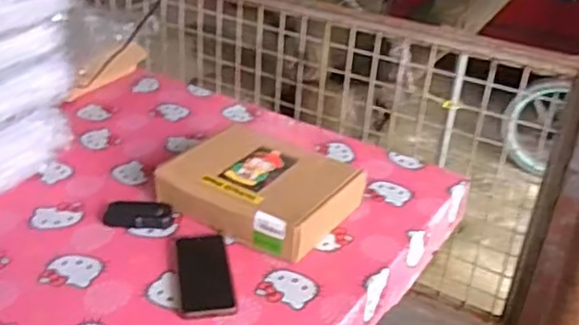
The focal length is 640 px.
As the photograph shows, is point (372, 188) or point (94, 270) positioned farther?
point (372, 188)

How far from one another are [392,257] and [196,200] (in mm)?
322

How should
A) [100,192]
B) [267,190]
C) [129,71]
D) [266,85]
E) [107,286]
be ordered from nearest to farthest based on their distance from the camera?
[107,286] < [267,190] < [100,192] < [266,85] < [129,71]

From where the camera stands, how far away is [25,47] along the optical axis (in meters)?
1.003

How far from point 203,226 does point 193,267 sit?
0.360ft

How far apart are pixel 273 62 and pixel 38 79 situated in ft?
1.825

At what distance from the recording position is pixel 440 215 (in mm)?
1115

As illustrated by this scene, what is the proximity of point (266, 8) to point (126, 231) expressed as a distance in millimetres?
642

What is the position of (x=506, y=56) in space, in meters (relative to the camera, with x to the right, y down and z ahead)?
(0.371, -0.182, 1.119)

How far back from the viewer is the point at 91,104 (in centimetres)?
144.0

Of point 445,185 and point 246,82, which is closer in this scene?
point 445,185

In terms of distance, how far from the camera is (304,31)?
1.380 meters

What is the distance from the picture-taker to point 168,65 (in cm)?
163.7

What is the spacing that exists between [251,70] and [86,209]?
1.917ft

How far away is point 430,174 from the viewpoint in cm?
123.4

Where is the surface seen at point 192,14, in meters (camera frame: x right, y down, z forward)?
(-0.234, -0.358, 1.553)

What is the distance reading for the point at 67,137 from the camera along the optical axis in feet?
3.909

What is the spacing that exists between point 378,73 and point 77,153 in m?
0.616

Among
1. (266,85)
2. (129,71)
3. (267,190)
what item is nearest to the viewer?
(267,190)

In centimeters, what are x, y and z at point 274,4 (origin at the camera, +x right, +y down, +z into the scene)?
(-3.2, -34.2, 140.2)

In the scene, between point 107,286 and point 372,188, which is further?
point 372,188

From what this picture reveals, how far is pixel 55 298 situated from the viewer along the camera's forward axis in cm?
86.9

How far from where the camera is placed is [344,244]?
1.004 meters
